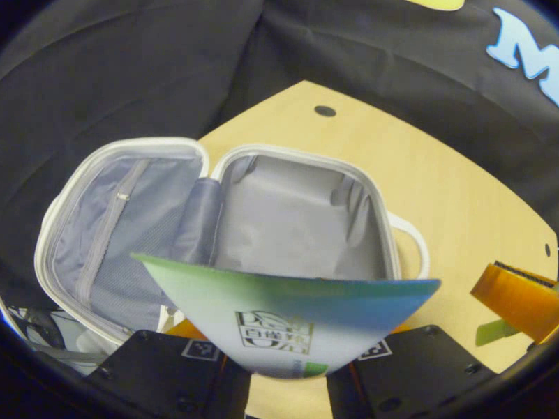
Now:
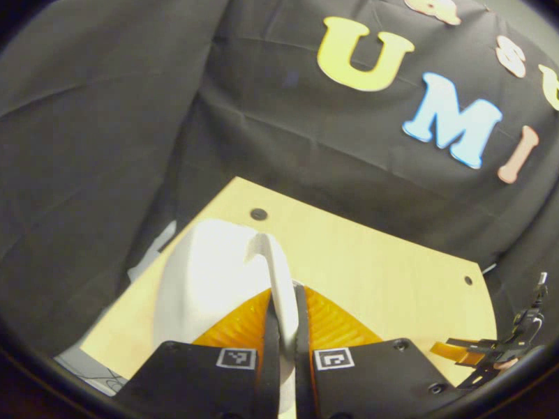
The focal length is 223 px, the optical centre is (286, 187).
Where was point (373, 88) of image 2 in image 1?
[447, 8]
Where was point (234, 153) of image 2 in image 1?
[301, 63]
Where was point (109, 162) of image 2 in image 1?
[167, 78]
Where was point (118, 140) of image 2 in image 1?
[177, 57]
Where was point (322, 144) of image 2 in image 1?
[399, 57]
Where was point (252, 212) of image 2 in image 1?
[318, 109]
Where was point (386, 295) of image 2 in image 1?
[472, 227]
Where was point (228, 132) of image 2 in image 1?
[296, 49]
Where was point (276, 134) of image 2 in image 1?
[348, 48]
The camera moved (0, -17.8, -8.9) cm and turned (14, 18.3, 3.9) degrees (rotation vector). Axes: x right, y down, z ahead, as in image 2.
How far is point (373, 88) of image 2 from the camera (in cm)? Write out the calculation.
In image 1: (447, 8)
Lens distortion: too large to triangulate
Depth by eye ≈ 74.9 cm
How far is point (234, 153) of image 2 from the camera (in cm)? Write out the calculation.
In image 1: (301, 63)
Lens distortion: too large to triangulate
Depth by eye ≈ 105.6 cm
